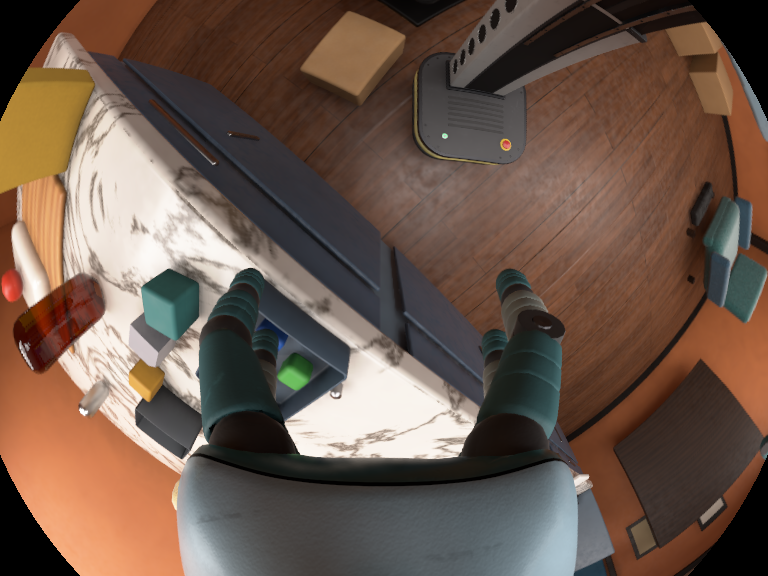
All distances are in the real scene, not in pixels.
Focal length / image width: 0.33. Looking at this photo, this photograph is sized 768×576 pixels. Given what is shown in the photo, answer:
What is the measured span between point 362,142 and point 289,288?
0.96m

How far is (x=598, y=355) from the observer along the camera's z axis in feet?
5.34

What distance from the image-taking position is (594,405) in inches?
79.86

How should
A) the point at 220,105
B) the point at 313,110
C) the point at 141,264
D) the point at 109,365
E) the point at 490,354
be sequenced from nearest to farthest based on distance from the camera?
the point at 490,354 < the point at 141,264 < the point at 109,365 < the point at 220,105 < the point at 313,110

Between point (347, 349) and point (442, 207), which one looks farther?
point (442, 207)

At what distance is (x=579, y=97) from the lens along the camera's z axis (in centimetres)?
80.0

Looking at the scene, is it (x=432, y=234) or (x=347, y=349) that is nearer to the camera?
(x=347, y=349)

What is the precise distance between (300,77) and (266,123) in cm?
27.0

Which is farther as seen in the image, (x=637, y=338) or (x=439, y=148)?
(x=637, y=338)

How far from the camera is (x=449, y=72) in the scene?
63.7cm

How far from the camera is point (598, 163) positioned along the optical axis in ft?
3.16

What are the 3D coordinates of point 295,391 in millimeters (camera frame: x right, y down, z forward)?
(-129, 151, 332)

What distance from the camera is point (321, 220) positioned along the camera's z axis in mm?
579

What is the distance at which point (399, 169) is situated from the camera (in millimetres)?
1042

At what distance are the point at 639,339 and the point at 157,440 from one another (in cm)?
340.7

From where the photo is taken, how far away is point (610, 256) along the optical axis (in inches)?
47.98

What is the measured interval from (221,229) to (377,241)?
0.67 meters

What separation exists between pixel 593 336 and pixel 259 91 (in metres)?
2.72

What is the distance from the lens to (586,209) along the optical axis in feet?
3.58

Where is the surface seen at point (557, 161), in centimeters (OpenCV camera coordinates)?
(91.0, -66.4, 98.8)

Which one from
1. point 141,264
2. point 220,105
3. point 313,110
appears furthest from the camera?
point 313,110

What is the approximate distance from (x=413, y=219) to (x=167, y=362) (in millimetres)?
1078

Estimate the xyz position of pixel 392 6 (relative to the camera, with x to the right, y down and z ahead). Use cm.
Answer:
(3.2, -106.6, 52.2)
